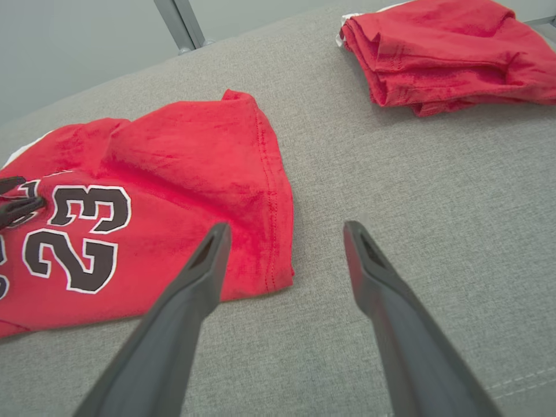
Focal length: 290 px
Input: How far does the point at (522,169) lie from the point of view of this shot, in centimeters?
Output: 20.0 cm.
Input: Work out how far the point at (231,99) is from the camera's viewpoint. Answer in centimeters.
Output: 25.6 cm.
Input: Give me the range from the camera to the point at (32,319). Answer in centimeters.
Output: 20.7 cm.
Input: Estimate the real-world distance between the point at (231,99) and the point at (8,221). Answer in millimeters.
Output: 210 mm.
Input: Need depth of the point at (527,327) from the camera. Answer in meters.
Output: 0.160 m.
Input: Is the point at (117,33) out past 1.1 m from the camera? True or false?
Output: False.
